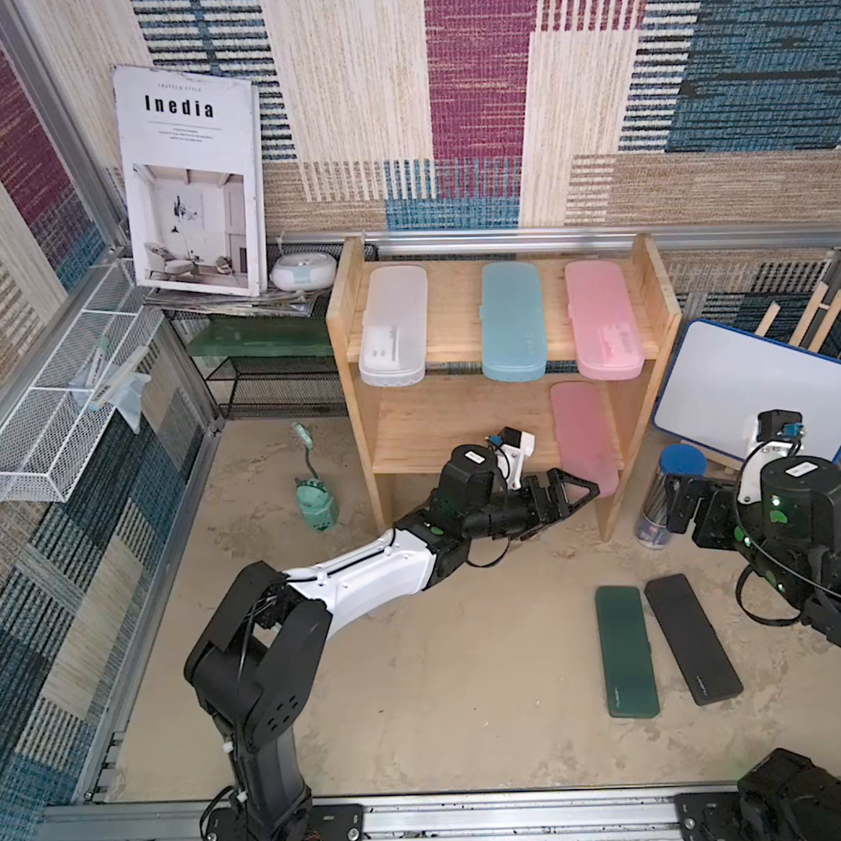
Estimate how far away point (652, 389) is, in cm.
74.5
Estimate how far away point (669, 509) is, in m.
0.630
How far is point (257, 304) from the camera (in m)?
0.809
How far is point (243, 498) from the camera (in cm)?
110.9
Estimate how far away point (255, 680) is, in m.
0.487
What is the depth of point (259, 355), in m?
0.970
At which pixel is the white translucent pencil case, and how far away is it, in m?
(393, 344), 0.676 m
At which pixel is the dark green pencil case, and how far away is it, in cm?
(630, 688), 84.7 cm
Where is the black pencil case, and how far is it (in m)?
(677, 611), 0.941 m
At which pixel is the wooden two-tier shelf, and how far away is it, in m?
(430, 354), 0.697 m
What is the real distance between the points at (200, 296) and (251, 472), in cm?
39.5
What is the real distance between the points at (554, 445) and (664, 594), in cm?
31.7
